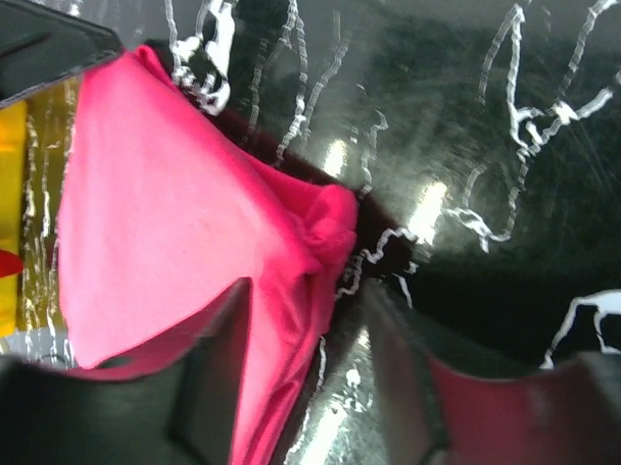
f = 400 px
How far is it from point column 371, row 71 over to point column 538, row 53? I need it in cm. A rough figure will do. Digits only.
5
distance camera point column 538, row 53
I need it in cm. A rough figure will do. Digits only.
11
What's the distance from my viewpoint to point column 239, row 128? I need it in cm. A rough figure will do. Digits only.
19
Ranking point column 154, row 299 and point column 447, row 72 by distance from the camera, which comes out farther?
point column 154, row 299
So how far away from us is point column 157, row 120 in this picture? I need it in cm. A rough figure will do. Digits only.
19
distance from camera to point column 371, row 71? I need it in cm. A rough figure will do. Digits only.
14
